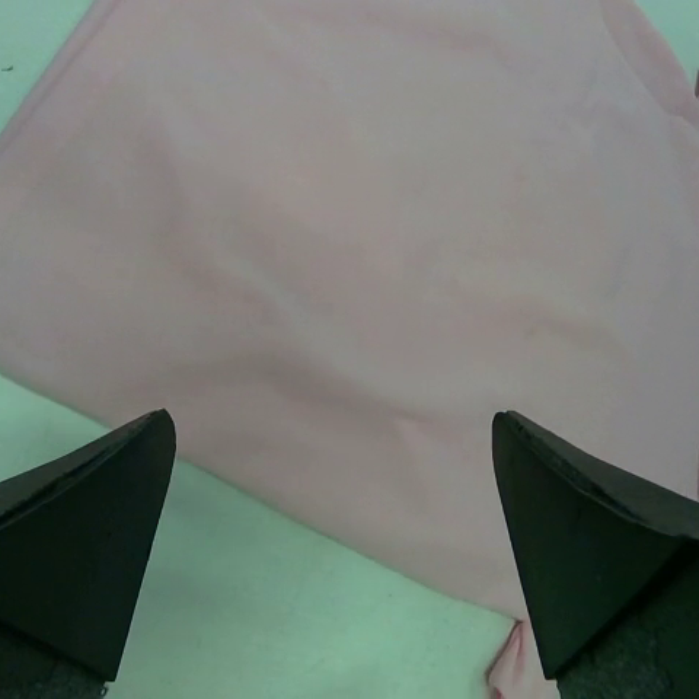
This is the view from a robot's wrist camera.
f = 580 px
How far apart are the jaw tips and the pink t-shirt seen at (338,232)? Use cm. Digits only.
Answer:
16.9
